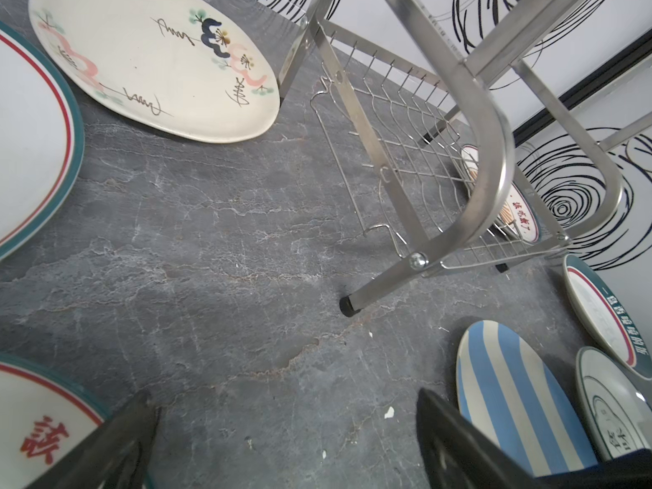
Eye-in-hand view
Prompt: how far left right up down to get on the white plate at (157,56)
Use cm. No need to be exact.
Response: Left 11 cm, up 11 cm

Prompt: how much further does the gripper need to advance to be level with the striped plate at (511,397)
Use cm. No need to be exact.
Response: About 13 cm

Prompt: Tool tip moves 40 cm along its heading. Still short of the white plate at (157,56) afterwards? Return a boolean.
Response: False

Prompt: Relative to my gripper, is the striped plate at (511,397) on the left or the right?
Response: Right

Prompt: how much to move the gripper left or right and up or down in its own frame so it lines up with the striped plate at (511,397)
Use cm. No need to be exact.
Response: Right 23 cm, down 18 cm

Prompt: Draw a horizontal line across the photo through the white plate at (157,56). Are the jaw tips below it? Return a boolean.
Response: True

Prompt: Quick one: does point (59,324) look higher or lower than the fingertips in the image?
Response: Higher

